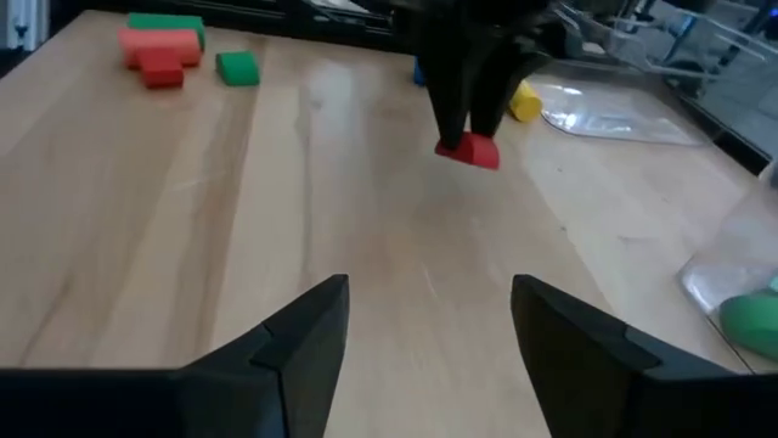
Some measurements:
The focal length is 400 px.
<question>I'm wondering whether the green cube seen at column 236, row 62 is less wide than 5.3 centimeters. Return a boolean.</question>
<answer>true</answer>
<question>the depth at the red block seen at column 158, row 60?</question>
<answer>32.8 centimeters</answer>
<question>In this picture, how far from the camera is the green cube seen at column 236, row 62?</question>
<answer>35.6 centimeters</answer>
